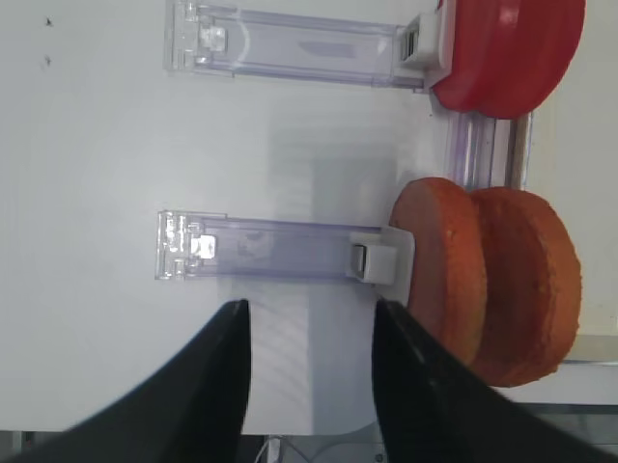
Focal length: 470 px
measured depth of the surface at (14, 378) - 26.1 cm.
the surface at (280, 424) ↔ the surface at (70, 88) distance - 22.4 cm.
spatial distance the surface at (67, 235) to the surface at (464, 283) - 20.7 cm.
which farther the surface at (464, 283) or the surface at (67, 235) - The surface at (67, 235).
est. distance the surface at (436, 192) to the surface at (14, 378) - 24.6 cm.
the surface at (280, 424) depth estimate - 28.3 cm.
